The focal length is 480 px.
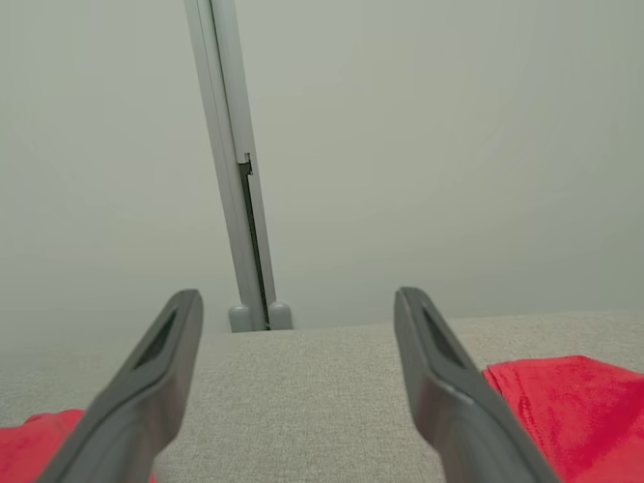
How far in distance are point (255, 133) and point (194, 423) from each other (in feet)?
1.58

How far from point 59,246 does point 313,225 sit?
1.440ft

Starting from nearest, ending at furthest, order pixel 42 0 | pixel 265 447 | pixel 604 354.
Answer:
pixel 265 447 < pixel 604 354 < pixel 42 0

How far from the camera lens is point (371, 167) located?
737mm

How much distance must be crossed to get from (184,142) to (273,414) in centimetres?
50.5

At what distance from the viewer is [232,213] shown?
771 millimetres

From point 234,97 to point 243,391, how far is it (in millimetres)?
472

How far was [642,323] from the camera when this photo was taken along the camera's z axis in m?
0.46

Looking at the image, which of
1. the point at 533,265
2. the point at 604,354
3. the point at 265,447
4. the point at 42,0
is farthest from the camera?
the point at 533,265

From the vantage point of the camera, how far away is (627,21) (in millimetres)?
663

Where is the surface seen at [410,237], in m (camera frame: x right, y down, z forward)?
(0.141, -0.006, 0.776)

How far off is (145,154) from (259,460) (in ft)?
1.86

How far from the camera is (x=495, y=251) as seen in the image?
0.78 metres

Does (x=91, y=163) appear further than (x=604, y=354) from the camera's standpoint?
Yes

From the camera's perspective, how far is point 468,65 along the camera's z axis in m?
0.69

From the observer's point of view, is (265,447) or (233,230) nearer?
(265,447)

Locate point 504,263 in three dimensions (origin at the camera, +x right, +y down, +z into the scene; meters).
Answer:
(0.293, 0.036, 0.787)

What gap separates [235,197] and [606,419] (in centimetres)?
59.7

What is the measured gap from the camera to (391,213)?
762 millimetres

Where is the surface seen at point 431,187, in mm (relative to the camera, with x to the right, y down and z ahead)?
(166, -82, 746)

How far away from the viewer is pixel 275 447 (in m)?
0.31

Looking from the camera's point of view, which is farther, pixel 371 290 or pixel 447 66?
pixel 371 290

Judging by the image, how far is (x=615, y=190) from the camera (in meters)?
0.74
